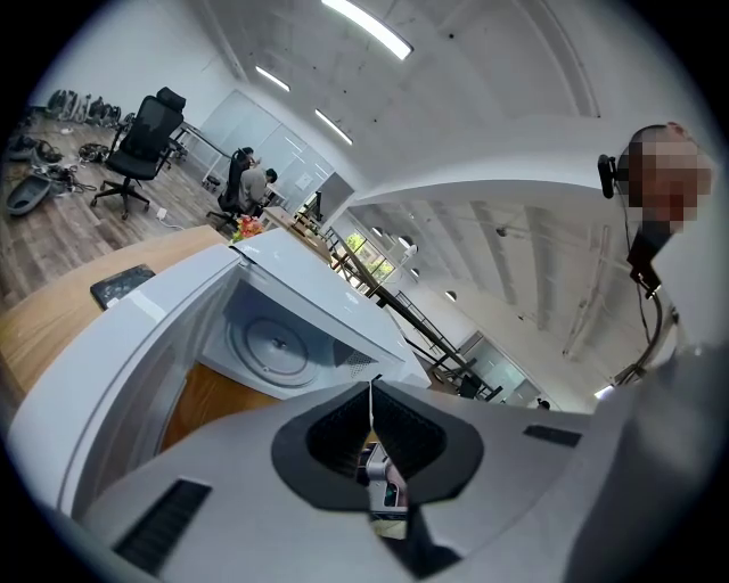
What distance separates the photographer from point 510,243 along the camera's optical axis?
278.0 cm

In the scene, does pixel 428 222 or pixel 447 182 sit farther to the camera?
pixel 428 222

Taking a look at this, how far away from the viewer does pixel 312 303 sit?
22.9cm

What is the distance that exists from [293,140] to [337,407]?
5597mm

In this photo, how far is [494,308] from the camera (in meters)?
4.852

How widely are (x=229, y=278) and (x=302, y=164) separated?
5234mm

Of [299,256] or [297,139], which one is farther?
[297,139]

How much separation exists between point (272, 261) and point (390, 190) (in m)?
3.088

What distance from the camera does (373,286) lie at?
1341mm

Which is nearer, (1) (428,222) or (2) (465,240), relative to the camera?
(2) (465,240)

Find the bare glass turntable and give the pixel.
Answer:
[273,342]

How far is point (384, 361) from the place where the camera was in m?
0.316

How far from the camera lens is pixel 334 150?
3.811 meters

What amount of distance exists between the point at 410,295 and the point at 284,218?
15.952ft

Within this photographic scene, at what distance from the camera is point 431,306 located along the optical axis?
586.4 centimetres

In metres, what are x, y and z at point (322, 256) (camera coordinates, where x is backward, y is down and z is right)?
(-2.009, -0.448, -0.529)

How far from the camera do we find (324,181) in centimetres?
418.1

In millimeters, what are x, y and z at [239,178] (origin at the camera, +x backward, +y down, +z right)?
(-1637, -1467, -1605)
